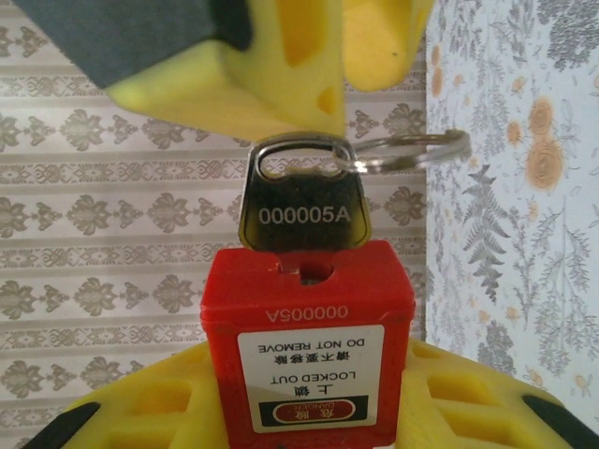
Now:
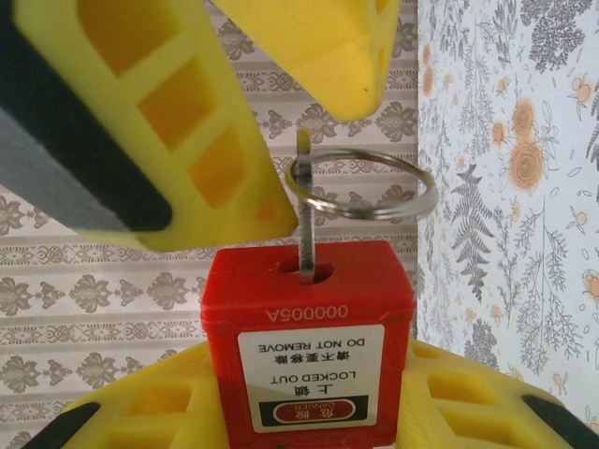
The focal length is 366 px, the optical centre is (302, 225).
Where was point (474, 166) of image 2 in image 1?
[487, 166]
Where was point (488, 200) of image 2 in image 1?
[502, 200]
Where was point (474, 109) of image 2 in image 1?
[487, 110]
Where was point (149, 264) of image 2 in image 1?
[155, 266]
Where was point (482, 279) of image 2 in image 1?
[496, 280]
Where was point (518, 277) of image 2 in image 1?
[536, 277]
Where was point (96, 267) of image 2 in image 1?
[101, 269]
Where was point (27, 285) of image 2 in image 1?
[31, 288]
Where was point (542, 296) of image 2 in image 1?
[562, 296]
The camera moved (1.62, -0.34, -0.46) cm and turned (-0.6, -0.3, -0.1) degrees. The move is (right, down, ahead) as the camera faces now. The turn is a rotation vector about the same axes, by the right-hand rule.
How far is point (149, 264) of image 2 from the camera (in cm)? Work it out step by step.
Same point in image 1: (155, 266)
Lens distortion: small
With the camera's turn undone = (155, 266) rotated by (0.6, 0.3, 0.1) degrees = (157, 262)
Shift in x = 157 - 149 = 8 px, too small to triangulate
Depth ≈ 63.6 cm
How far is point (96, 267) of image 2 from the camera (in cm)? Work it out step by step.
Same point in image 1: (101, 269)
Lens distortion: small
With the camera's turn undone = (101, 269) rotated by (0.6, 0.3, 0.1) degrees = (104, 265)
Shift in x = 104 - 96 = 8 px, too small to triangulate
Depth ≈ 63.3 cm
